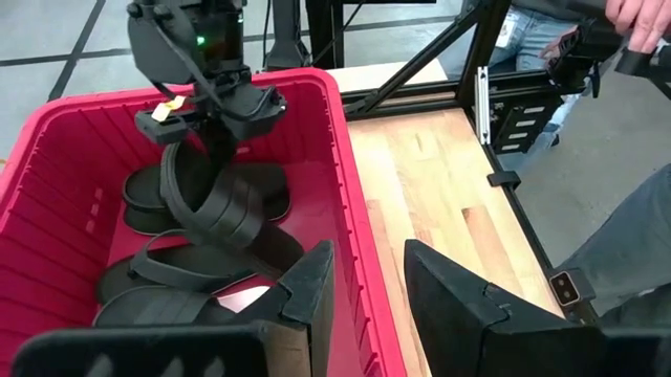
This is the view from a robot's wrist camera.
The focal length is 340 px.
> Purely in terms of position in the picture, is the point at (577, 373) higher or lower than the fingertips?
lower
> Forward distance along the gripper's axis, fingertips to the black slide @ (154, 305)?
approximately 0.245 metres
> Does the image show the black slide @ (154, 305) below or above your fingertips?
below
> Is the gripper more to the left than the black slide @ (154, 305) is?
no
